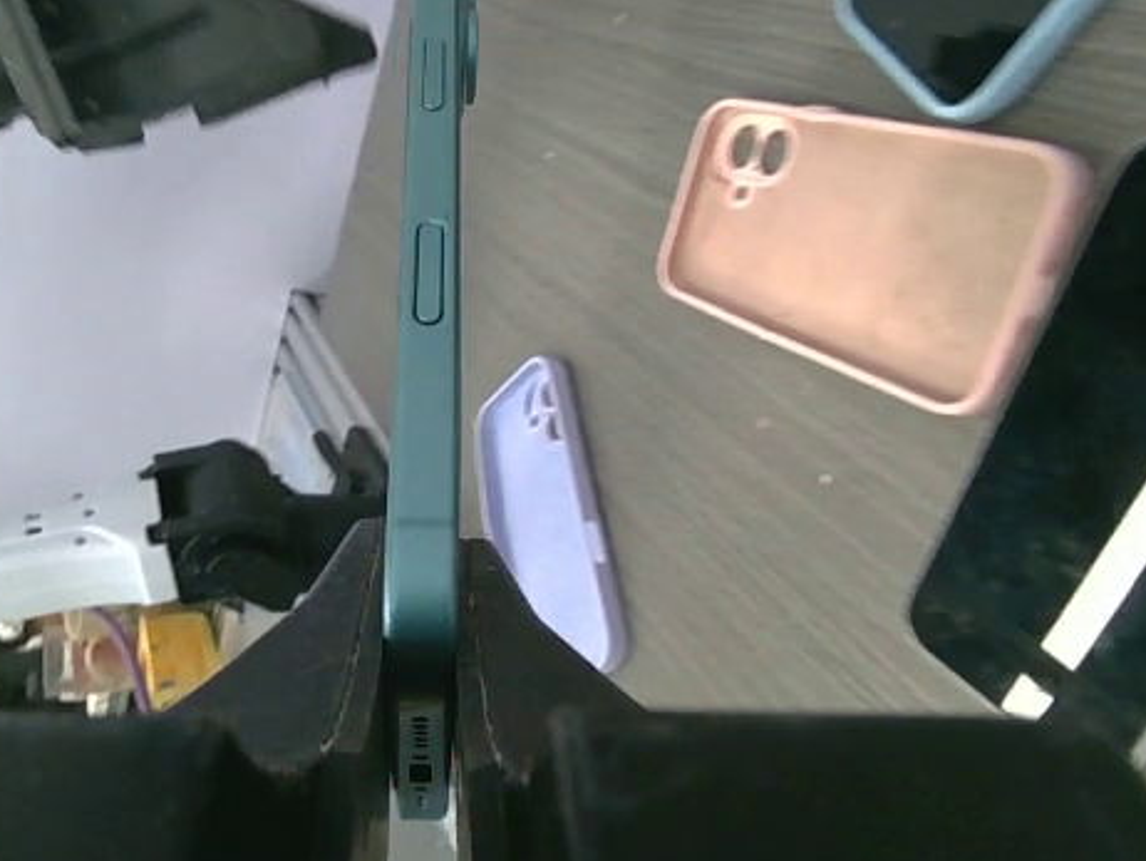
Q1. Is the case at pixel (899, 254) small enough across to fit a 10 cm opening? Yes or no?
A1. yes

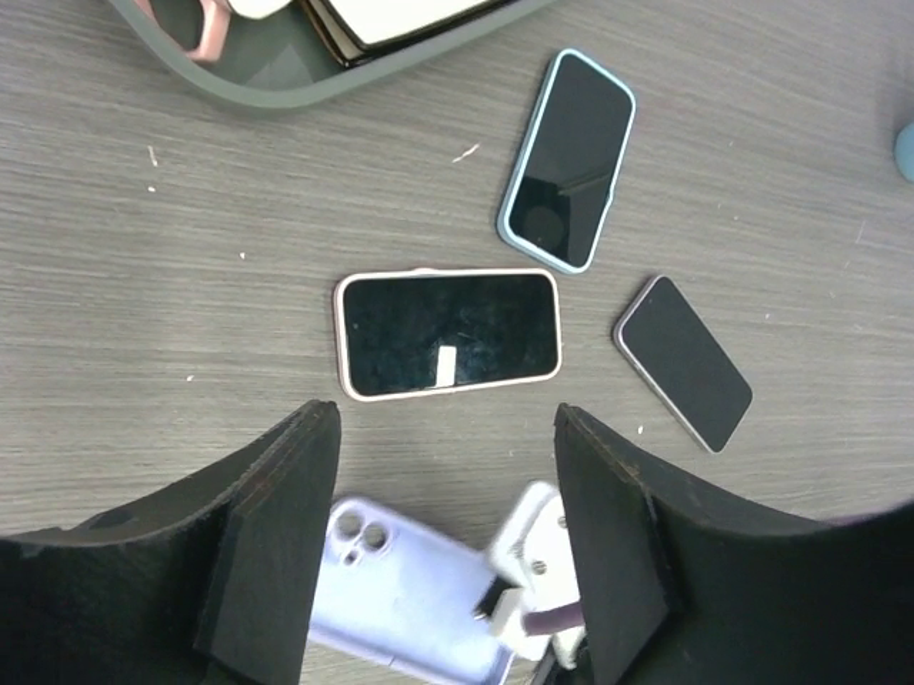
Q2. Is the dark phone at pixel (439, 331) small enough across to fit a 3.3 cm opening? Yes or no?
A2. no

